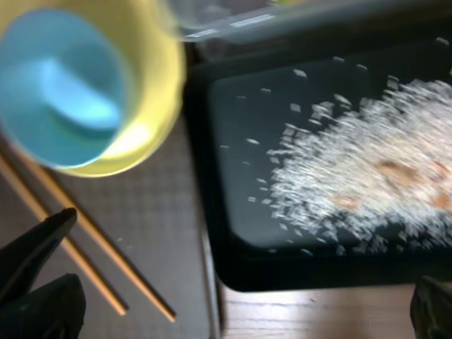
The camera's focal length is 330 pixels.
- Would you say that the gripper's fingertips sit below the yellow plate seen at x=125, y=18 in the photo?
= yes
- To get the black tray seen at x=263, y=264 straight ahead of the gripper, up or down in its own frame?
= down
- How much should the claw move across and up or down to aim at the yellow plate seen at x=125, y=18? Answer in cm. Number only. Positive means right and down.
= (-10.1, -8.1)
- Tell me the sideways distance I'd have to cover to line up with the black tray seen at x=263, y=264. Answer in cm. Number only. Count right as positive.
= +1.7
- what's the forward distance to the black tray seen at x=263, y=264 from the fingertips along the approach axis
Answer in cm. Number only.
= 17.7
